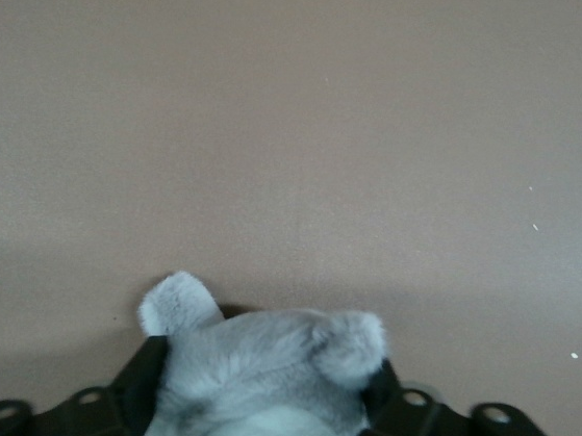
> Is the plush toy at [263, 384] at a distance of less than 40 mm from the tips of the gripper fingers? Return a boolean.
True
